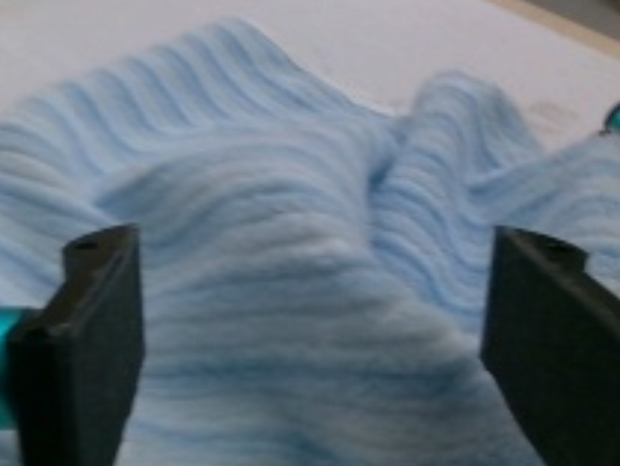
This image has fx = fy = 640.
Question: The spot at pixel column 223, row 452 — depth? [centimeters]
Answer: 12.3 cm

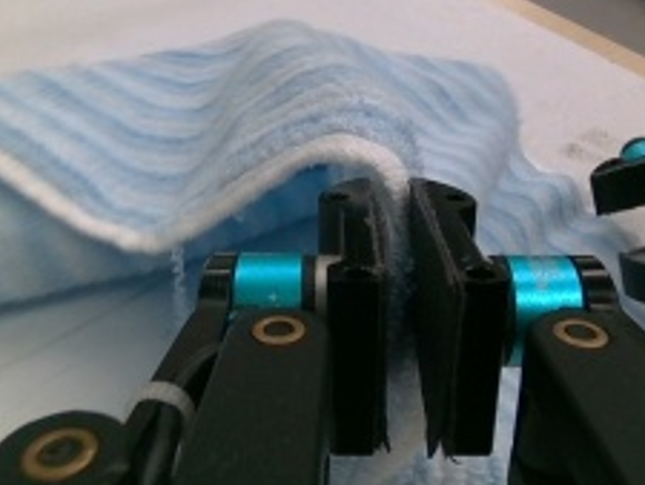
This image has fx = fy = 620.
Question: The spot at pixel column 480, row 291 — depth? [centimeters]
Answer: 7.8 cm

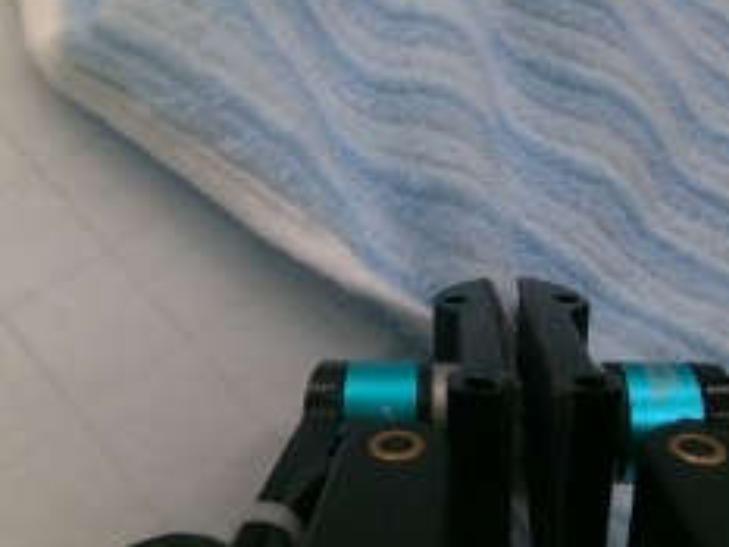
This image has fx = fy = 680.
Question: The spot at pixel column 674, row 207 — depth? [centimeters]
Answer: 12.7 cm

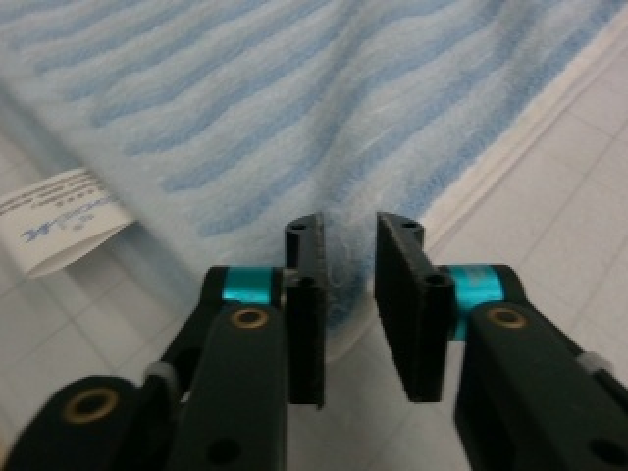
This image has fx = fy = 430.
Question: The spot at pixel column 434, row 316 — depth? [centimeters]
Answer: 7.2 cm

